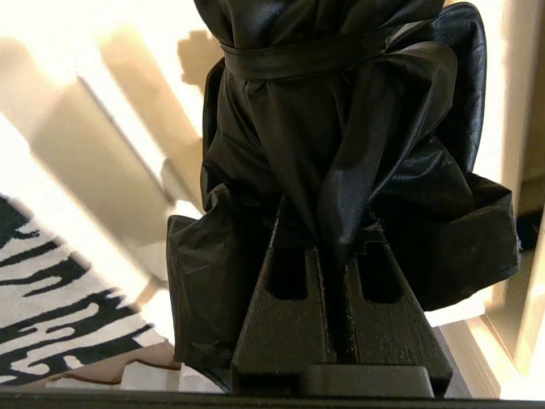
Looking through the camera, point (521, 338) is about 25.3 cm away.
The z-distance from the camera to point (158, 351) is 95.8 cm.
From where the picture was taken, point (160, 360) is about 98.8 cm away.
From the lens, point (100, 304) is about 80.9 cm away.
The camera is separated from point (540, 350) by 24.2 cm.
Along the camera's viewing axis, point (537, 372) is 26.6 cm out.
